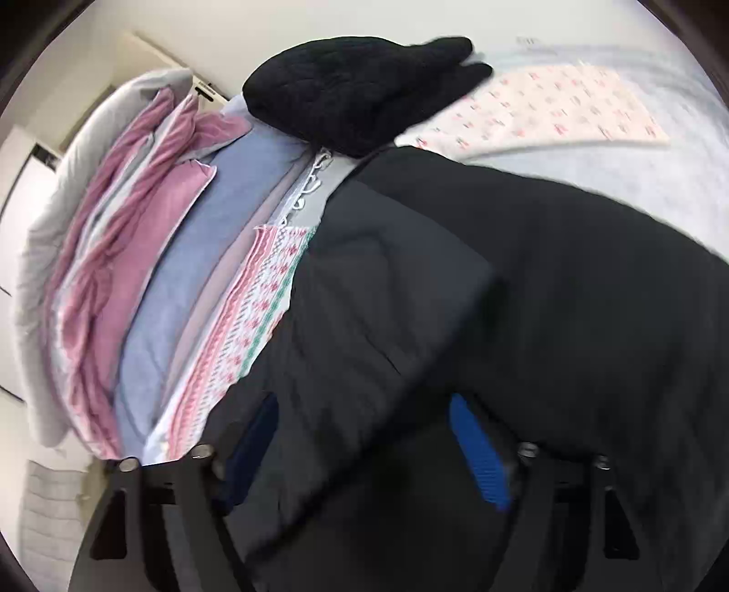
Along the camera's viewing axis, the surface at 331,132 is 33.8 centimetres out.
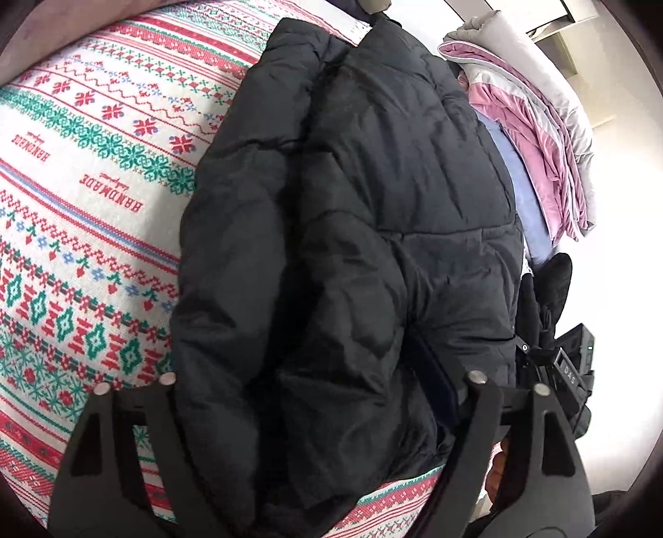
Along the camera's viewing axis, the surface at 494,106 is 44.9 centimetres out.
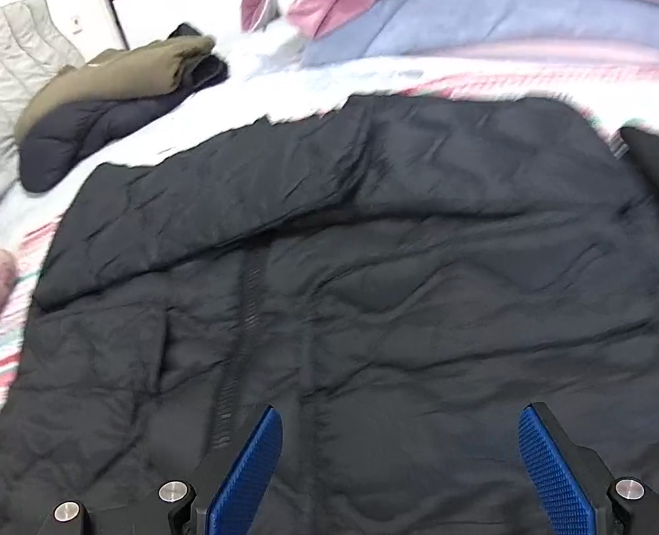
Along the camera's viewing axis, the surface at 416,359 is 20.5 centimetres out.
